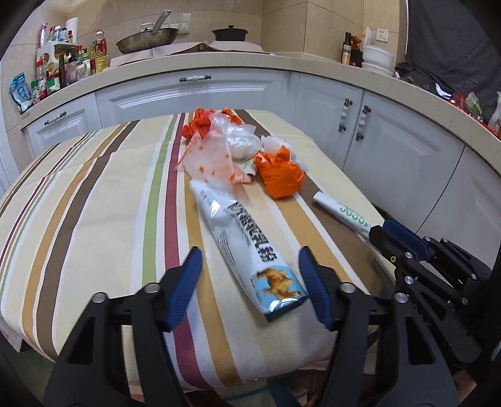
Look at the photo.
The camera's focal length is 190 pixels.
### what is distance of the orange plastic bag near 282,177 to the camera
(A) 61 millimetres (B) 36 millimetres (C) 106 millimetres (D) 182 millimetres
D

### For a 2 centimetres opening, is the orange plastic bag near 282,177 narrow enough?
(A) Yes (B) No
B

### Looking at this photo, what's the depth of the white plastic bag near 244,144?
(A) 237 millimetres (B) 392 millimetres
A

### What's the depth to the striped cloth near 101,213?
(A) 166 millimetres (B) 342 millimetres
A

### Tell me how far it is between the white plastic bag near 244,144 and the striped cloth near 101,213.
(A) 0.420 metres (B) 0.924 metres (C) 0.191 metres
C

